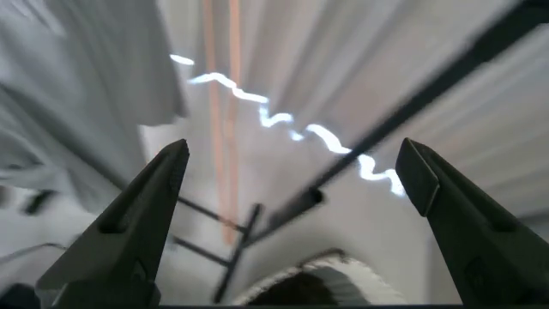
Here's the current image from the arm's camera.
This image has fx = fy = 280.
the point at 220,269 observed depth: 105.2 centimeters.
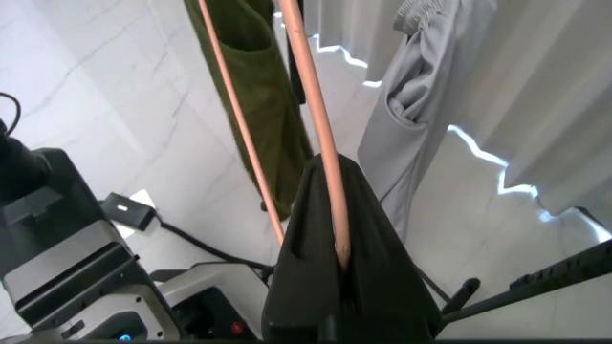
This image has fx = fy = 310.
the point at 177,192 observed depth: 131.7 centimeters.
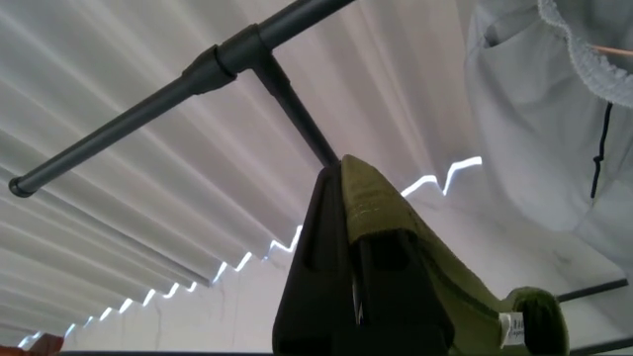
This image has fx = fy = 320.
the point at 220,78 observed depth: 28.9 centimeters.
